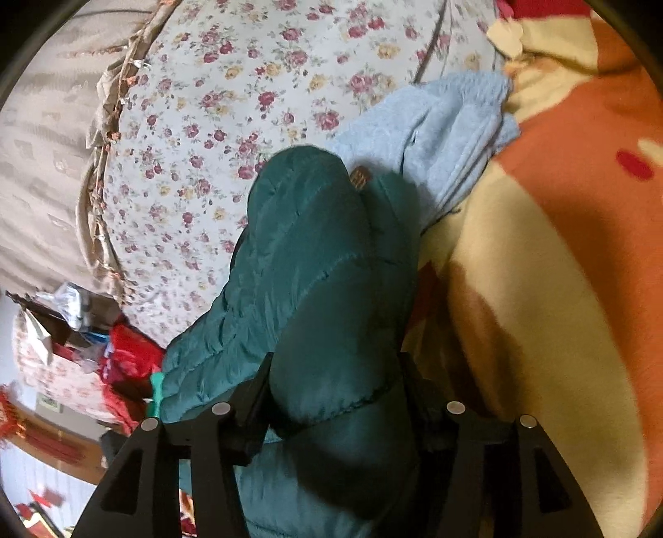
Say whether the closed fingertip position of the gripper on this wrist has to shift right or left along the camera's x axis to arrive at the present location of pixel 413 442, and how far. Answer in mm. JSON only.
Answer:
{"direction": "right", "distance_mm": 24}

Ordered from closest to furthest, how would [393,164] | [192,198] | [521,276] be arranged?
[521,276] < [393,164] < [192,198]

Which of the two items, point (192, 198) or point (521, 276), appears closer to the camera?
point (521, 276)

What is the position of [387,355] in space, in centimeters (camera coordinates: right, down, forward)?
(1.7, 2.0, 7.9)

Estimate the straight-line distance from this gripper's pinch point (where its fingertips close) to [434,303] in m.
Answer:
0.072

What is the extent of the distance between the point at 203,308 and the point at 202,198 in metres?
0.253

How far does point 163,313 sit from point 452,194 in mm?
772

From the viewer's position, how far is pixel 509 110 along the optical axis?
0.142m

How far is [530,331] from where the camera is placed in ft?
0.309

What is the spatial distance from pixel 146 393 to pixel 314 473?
0.927 meters

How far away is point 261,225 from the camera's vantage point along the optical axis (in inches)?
6.16

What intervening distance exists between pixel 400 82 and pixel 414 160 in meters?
0.137

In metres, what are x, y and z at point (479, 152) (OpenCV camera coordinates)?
(0.103, -0.100, 0.140)

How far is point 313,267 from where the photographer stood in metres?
0.104

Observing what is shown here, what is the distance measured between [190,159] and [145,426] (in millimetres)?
428

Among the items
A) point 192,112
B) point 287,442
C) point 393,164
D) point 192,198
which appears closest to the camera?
point 287,442

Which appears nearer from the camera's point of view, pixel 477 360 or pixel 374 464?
pixel 374 464

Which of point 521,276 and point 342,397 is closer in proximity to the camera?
point 342,397

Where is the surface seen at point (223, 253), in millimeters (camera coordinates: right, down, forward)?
(-193, -69, 417)

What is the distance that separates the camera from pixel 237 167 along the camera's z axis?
1.077ft

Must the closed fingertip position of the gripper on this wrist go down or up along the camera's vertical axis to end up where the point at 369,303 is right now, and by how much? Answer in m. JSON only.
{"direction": "up", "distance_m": 0.033}

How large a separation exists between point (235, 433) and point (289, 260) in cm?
7.9

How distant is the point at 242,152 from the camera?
1.035 ft

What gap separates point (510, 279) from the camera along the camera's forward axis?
113 millimetres

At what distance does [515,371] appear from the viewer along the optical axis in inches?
3.64

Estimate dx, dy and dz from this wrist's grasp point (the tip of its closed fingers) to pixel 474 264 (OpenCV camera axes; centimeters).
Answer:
(8.2, -5.4, 0.5)

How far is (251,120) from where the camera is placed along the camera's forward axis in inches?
11.37
